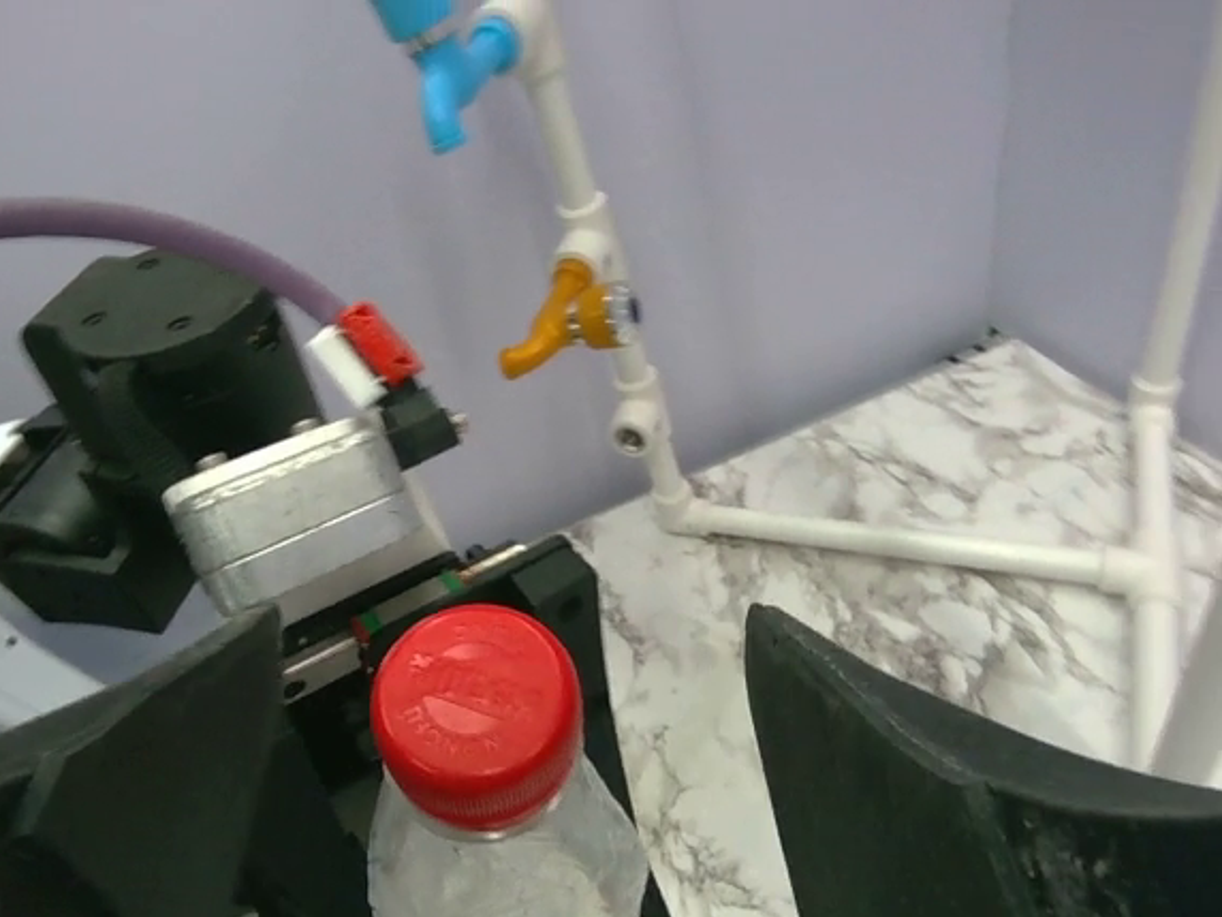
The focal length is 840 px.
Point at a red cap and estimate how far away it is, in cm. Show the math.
Position in the image: (477, 704)
Edges: (477, 605), (477, 830)
Span in pixels = 830 - 605 = 225 px
Actual span ≈ 3.4 cm
Distance = focal length × actual span / span in pixels = 840 × 3.4 / 225 = 12.7 cm
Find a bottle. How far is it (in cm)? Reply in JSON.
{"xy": [509, 868], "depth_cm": 14.4}
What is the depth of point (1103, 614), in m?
0.60
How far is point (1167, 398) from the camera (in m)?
0.67
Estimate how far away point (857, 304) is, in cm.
81.2
